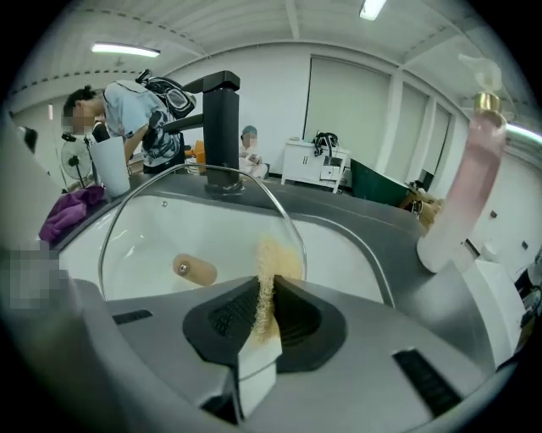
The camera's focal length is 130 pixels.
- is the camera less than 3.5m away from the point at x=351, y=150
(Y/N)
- Y
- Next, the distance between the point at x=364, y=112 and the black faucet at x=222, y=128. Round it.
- approximately 2.9m
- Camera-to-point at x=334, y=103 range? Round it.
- approximately 1.7m
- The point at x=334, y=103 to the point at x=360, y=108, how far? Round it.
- approximately 0.5m
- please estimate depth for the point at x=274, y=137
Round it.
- approximately 2.2m
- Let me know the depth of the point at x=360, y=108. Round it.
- approximately 1.6m
